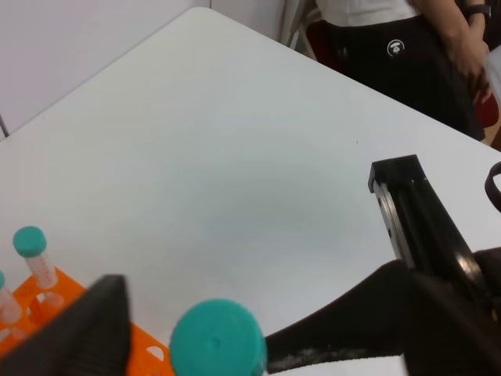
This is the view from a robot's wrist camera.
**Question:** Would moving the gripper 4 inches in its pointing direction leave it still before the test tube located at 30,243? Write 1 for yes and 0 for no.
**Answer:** 1

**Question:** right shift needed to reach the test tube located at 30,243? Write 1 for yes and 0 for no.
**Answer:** 0

